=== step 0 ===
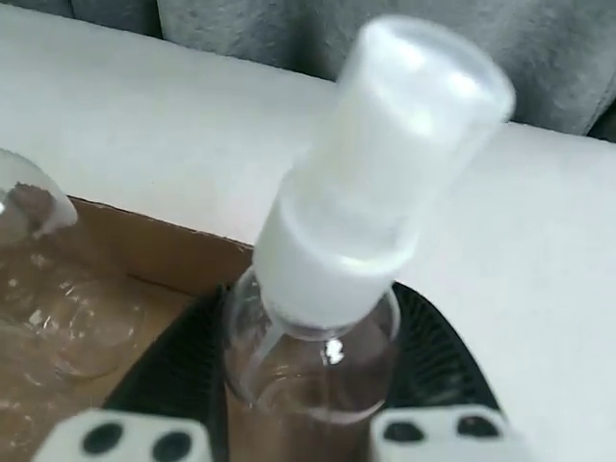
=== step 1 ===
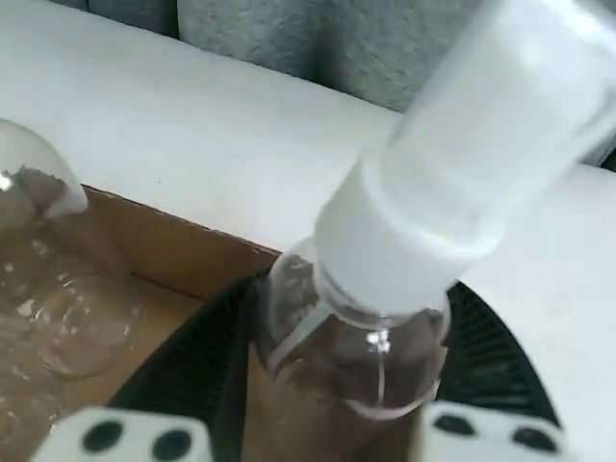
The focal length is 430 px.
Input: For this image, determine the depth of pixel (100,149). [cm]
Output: 19
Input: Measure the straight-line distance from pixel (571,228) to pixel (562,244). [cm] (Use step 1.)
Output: 1
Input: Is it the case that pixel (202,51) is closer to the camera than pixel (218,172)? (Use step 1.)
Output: No
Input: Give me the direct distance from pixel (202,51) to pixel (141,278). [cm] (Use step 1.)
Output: 14
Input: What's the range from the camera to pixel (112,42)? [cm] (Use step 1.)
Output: 23
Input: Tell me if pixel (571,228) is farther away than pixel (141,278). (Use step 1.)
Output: Yes
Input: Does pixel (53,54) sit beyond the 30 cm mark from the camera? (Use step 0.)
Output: No
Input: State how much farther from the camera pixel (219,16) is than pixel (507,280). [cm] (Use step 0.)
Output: 6
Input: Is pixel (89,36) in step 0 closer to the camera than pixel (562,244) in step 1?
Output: No
